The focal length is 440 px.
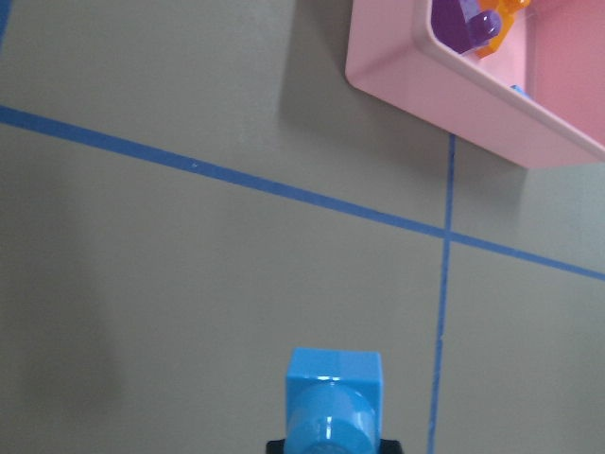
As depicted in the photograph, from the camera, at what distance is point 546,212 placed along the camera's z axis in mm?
611

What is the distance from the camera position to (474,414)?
0.50 m

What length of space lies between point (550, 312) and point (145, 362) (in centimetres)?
55.3

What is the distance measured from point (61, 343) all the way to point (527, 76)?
22.71 inches

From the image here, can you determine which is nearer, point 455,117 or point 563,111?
point 455,117

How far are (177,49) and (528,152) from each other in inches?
14.63

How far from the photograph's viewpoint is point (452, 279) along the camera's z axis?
0.49 m

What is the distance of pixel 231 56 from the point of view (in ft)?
1.16

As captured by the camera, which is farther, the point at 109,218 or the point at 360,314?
the point at 360,314

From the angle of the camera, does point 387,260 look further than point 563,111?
No

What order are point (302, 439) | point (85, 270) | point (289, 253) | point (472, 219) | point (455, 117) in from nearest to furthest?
point (302, 439)
point (85, 270)
point (289, 253)
point (455, 117)
point (472, 219)

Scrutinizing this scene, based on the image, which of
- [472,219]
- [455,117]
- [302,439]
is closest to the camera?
[302,439]

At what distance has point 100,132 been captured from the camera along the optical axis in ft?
0.96

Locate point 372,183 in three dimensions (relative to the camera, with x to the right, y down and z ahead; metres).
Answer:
(0.068, -0.044, 0.428)

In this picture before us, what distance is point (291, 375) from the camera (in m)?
0.15

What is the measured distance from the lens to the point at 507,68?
52.7 cm

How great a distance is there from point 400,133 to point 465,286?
0.628 ft

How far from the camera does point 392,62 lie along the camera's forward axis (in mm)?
345

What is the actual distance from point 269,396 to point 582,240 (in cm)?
56.4

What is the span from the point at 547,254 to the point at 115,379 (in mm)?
560

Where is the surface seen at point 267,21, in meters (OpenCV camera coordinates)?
(-0.030, -0.177, 0.373)

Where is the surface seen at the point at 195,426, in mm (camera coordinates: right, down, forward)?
(-78, 142, 317)

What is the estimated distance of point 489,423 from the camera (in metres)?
0.51
